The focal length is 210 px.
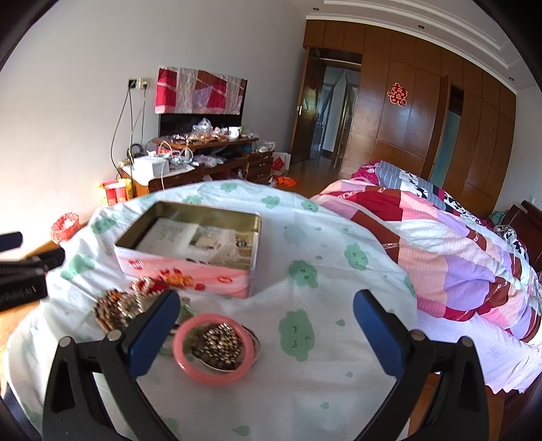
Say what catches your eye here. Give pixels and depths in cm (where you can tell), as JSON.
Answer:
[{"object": "open pink tin", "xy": [190, 271], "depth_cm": 23.6}, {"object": "patchwork quilt", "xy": [457, 258]}, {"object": "pink bangle", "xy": [213, 371]}]

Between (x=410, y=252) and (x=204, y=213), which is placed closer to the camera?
(x=204, y=213)

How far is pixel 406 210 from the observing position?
66.0 cm

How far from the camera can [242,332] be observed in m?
0.19

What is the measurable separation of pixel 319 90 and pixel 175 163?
3.27m

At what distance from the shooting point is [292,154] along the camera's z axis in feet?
10.56

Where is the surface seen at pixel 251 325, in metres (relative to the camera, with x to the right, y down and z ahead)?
(-0.015, 0.108, 0.223)

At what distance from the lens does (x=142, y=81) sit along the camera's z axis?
100.8 centimetres

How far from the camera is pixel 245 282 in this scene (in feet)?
0.79

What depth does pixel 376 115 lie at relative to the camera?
226.4 centimetres

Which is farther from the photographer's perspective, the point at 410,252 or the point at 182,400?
the point at 410,252

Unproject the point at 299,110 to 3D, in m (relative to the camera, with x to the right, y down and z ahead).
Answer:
(0.539, -1.871, 2.815)

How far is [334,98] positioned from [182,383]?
495.9 centimetres

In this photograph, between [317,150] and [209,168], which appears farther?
[317,150]

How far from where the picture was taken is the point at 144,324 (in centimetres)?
6.9

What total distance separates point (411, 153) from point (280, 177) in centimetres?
190.7

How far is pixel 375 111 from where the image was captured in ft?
7.38

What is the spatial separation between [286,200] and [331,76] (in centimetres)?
418.6
